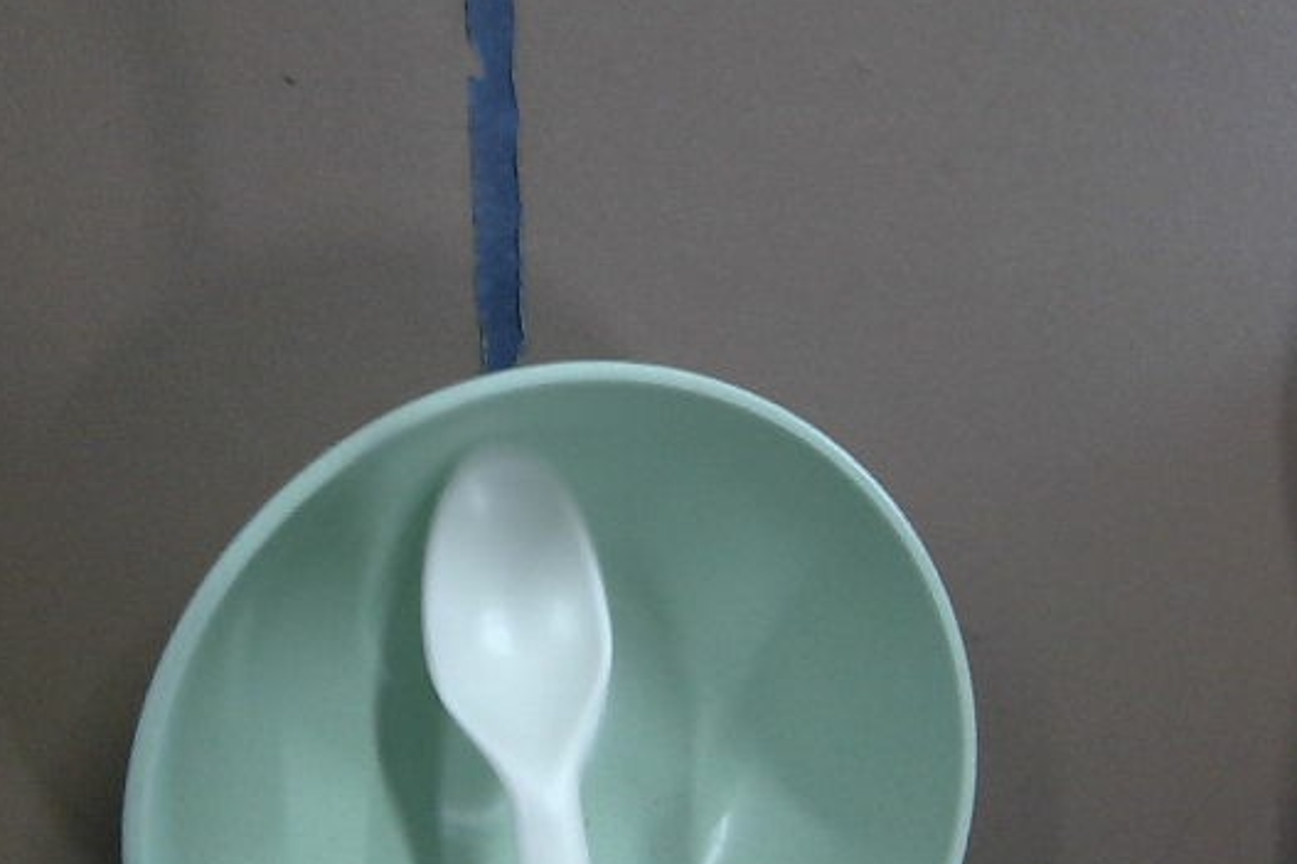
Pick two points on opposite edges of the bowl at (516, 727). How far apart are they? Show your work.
True span: about 13.2 cm
Opposite edges: (139, 727), (973, 727)
Apparent span = 973 - 139 = 834 px
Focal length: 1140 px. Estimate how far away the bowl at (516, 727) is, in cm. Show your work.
Distance from the camera = focal length * true span / apparent span = 1140 * 13.2 / 834 = 18.0 cm
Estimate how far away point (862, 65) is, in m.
0.237
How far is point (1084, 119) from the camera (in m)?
0.254
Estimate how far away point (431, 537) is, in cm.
19.8
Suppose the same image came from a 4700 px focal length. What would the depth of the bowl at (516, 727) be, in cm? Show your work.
Distance from the camera = focal length * true span / apparent span = 4700 * 13.2 / 834 = 74.4 cm
